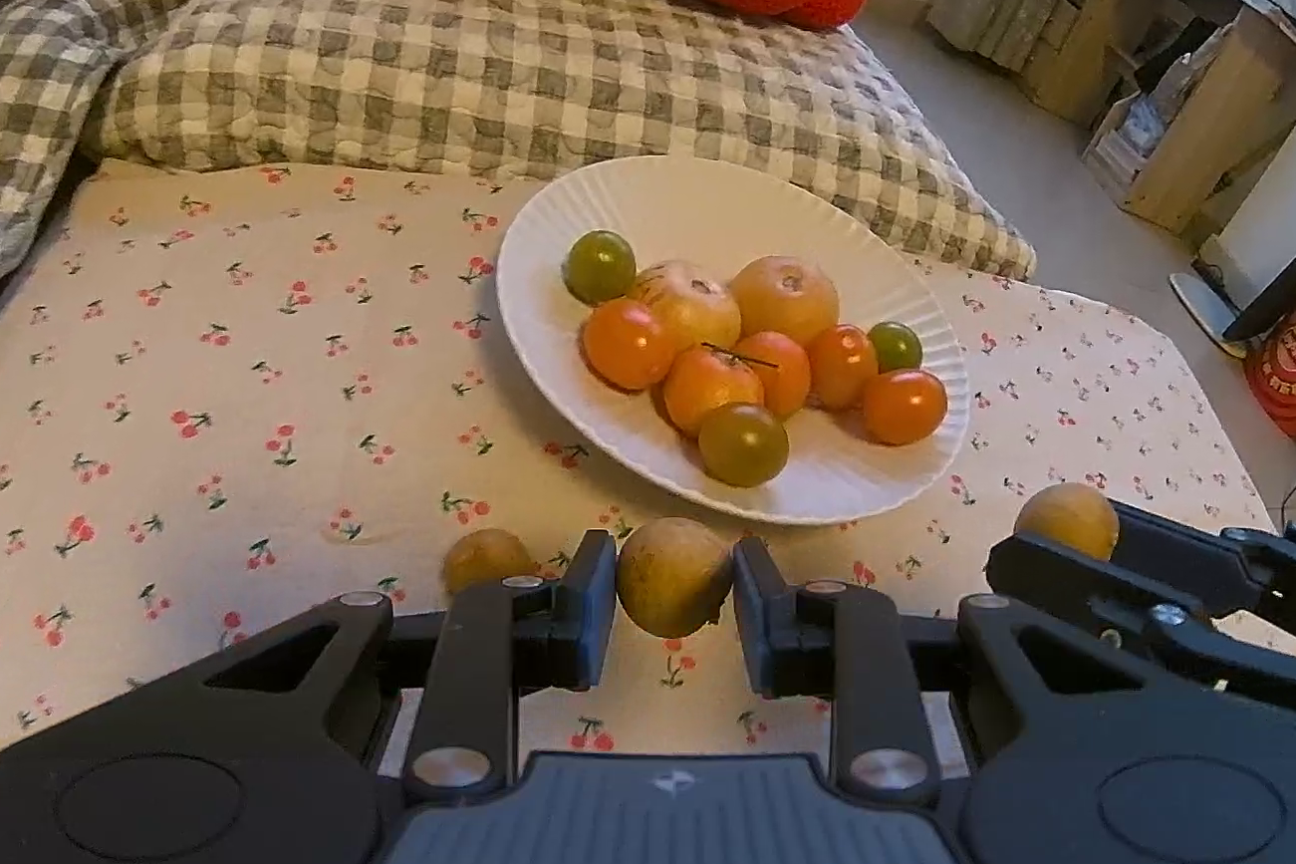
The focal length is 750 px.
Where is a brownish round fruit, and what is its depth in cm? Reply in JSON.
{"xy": [672, 577], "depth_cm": 14.7}
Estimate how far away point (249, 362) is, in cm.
27.2
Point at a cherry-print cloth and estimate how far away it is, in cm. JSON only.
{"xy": [197, 398], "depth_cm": 25.4}
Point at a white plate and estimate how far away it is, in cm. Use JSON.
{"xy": [795, 218], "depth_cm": 38.1}
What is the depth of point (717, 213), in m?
0.373
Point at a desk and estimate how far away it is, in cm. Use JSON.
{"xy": [1223, 29], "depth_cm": 130.5}
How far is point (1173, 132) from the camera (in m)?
1.534
